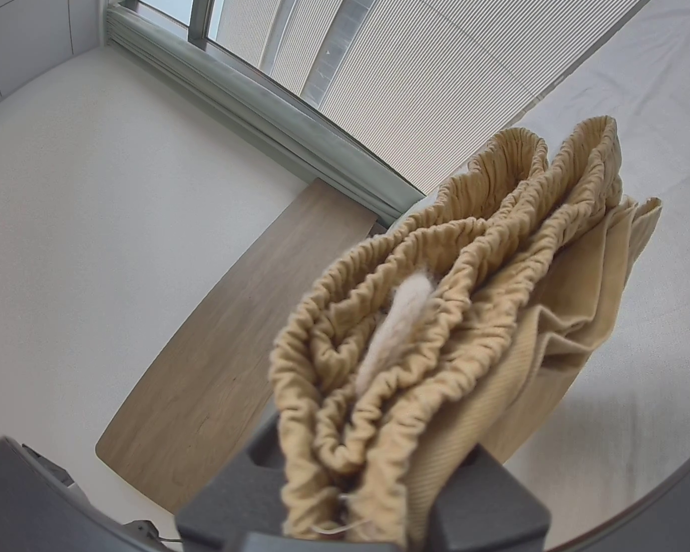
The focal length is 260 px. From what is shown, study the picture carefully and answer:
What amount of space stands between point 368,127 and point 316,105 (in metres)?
0.296

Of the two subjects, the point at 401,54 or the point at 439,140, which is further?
the point at 439,140

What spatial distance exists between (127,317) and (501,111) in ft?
5.206

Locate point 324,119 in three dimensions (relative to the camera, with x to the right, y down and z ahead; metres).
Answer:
(-0.108, -0.758, 1.122)

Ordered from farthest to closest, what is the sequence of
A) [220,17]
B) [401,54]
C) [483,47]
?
[220,17]
[401,54]
[483,47]

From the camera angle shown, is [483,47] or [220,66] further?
[220,66]

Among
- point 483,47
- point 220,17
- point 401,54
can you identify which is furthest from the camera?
point 220,17

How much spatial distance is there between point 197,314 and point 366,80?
114.3cm

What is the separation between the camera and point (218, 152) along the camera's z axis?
1175 mm

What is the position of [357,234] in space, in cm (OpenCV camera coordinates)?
(5.8, -19.7, 123.6)

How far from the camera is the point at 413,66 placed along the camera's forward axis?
0.772 meters

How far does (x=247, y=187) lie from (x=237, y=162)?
169 mm

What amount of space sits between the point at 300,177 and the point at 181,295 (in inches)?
32.66

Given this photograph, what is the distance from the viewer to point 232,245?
1053 millimetres

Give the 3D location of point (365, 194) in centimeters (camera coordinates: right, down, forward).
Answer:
(10.0, -39.8, 122.3)

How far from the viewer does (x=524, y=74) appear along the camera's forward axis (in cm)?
60.4

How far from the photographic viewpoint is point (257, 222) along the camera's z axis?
1.138m

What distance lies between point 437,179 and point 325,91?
680 millimetres

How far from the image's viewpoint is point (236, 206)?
1124mm

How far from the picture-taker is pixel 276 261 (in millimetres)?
1051

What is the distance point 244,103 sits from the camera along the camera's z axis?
3.446ft

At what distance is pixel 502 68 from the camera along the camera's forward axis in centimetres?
62.8

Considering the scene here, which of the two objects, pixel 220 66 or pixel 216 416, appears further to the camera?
pixel 220 66
